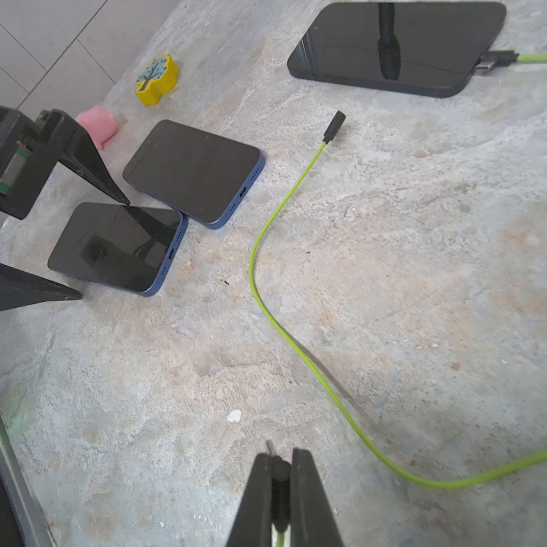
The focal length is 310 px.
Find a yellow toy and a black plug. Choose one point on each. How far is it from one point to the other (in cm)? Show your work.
Yellow toy: pixel (156, 82), depth ≈ 34.5 cm
Black plug: pixel (338, 118), depth ≈ 20.8 cm
Gap across the image ≈ 21.0 cm
Depth gap = 34.5 - 20.8 = 13.7 cm
Distance = √(gap across the image² + depth gap²) = √(21.0² + 13.7²) = 25.1 cm
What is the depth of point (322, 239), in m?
0.197
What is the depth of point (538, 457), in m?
0.120
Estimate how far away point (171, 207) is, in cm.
26.9
